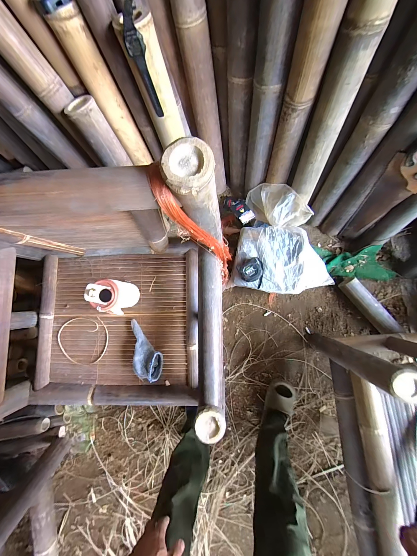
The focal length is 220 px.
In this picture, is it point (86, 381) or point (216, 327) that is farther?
point (86, 381)

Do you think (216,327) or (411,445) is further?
(411,445)

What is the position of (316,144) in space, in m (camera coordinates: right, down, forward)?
(0.310, -0.382, 0.616)

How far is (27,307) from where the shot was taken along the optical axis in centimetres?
95.1

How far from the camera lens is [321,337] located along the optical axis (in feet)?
2.805

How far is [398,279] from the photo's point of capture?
0.919 m

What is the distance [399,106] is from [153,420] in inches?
50.89

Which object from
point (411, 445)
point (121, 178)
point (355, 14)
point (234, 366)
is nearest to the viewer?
point (121, 178)

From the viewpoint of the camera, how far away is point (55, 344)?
2.186 feet

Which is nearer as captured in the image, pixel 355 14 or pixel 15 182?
pixel 15 182

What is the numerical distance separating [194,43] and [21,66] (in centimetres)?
41.9

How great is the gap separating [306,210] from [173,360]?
733 millimetres

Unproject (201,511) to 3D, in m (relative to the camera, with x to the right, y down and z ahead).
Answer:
(-0.027, 0.942, 0.870)

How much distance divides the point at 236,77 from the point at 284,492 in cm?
112.7

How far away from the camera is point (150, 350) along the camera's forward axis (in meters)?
0.624

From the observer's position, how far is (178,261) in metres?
0.673

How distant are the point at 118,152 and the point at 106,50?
22.1cm

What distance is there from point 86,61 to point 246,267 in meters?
0.716

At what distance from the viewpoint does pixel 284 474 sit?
64.4 centimetres

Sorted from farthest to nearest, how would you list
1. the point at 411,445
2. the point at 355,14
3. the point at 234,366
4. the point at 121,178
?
1. the point at 234,366
2. the point at 411,445
3. the point at 355,14
4. the point at 121,178

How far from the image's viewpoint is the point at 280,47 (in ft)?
1.507

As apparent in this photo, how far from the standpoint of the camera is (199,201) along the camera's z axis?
0.304 metres

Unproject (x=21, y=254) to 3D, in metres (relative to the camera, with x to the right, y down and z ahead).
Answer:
(-0.549, -0.070, 0.630)
